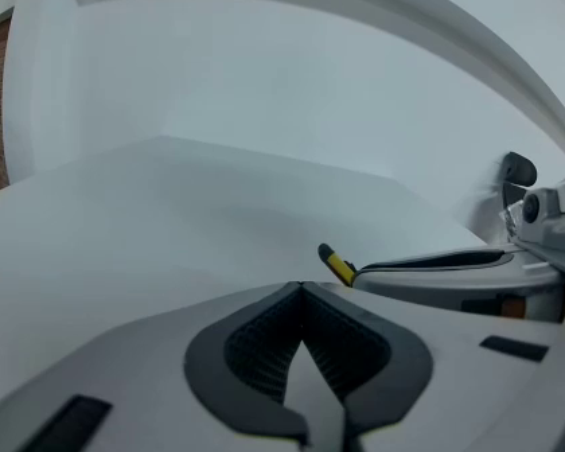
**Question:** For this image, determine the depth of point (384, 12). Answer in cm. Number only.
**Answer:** 44.2

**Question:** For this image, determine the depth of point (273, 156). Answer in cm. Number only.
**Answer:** 72.0

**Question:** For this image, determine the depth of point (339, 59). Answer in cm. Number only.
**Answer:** 55.9

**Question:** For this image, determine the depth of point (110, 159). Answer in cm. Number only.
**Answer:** 43.6

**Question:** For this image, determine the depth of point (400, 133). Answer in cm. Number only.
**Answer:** 69.5

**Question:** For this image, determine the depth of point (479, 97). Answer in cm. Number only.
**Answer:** 57.1

